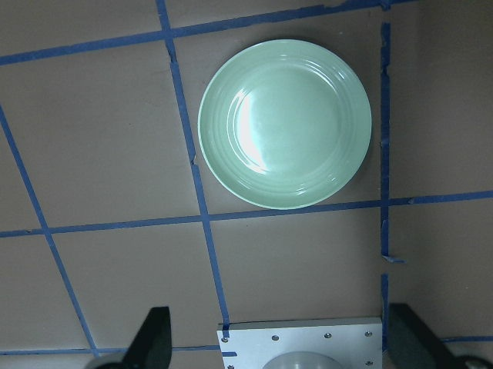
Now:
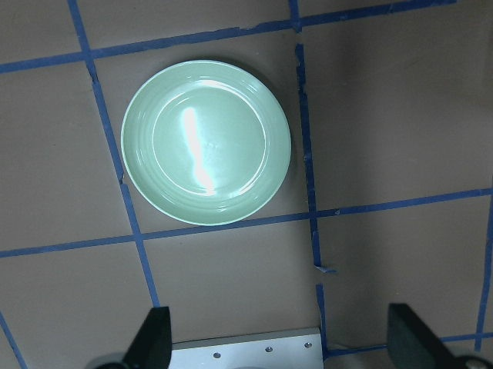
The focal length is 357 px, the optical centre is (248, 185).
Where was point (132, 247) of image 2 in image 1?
[198, 227]
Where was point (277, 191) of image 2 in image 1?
[352, 178]
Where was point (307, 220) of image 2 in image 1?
[378, 208]
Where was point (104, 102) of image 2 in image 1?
[181, 82]
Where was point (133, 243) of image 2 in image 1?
[200, 223]
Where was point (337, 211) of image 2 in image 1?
[411, 199]
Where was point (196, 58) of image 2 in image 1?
[277, 38]
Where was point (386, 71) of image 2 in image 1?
[478, 53]
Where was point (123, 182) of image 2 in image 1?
[194, 163]
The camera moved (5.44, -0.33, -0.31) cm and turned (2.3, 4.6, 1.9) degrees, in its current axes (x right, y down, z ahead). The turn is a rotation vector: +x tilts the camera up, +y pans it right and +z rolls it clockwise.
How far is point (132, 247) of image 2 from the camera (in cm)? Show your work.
In image 1: (198, 227)
Lens distortion: small
Corrected for the turn = (198, 227) rotated by (-2.3, -4.6, -1.9) degrees = (170, 244)
Disparity in x = 170 - 132 = 38 px
Pixels from centre = 170 - 248 = -78 px
Depth = (focal length * move right - pixels from centre * move ahead) / disparity = (357 * 5.44 - (-78) * (-0.31)) / 38 = (1942.08 - 24.18) / 38 = 1917.9 / 38 = 50.5 cm
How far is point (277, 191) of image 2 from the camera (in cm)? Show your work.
In image 1: (352, 178)
Lens distortion: small
Corrected for the turn = (352, 178) rotated by (-2.3, -4.6, -1.9) degrees = (321, 189)
Disparity in x = 321 - 277 = 44 px
Pixels from centre = 321 - 248 = 73 px
Depth = (focal length * move right - pixels from centre * move ahead) / disparity = (357 * 5.44 - 73 * (-0.31)) / 44 = (1942.08 - (-22.63)) / 44 = 1964.71 / 44 = 44.7 cm
